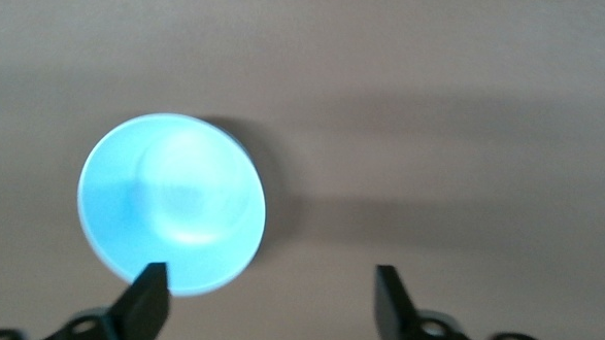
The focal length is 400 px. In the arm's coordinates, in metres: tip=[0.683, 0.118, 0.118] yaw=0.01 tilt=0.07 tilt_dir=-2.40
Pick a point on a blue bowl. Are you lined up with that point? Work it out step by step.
Blue bowl: at (173, 204)
Going straight down, the gripper lands at: (294, 185)
Error right in the picture ≈ -0.090 m
Error up in the picture ≈ -0.015 m
Picture right, in the arm's axes = (cos(yaw), sin(yaw)) = (cos(0.01), sin(0.01)) = (1.000, 0.010)
Picture up, in the arm's axes = (-sin(yaw), cos(yaw)) = (-0.010, 1.000)
Move = error right × picture right + error up × picture up = -0.090 × (1.000, 0.010) + (-0.015) × (-0.010, 1.000) = (-0.090, -0.016) m
Goal = tip + move = (0.683, 0.118) + (-0.090, -0.016) = (0.593, 0.102) m
Length of the move = √((-0.090)² + (-0.016)²) = 0.091 m
Lined up (within 0.02 m)? 0.091 ≥ 0.02, so no
